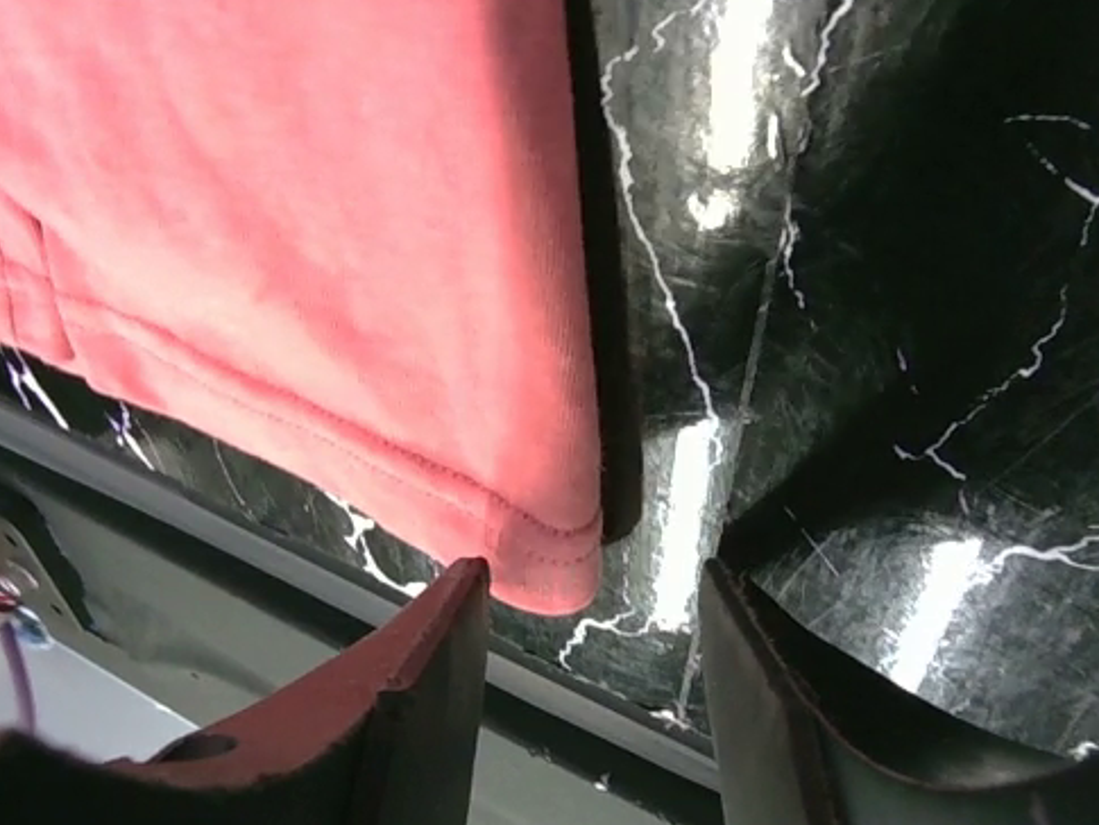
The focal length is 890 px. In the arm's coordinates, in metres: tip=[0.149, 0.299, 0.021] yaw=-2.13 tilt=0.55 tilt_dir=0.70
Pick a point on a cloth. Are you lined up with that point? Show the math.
Cloth: at (227, 162)
Spot straight below the gripper: (605, 563)
Error right in the picture ≈ -0.067 m
Error up in the picture ≈ 0.058 m
Picture right, in the arm's axes = (cos(yaw), sin(yaw)) = (cos(-2.13), sin(-2.13)) = (-0.531, -0.848)
Picture up, in the arm's axes = (-sin(yaw), cos(yaw)) = (0.848, -0.531)
Move = error right * picture right + error up * picture up = -0.067 * (-0.531, -0.848) + 0.058 * (0.848, -0.531) = (0.085, 0.026) m
Target = tip + move = (0.149, 0.299) + (0.085, 0.026) = (0.234, 0.325) m
Length of the move = sqrt(0.085^2 + 0.026^2) = 0.089 m
Lined up (within 0.02 m)? 0.089 >= 0.02, so no
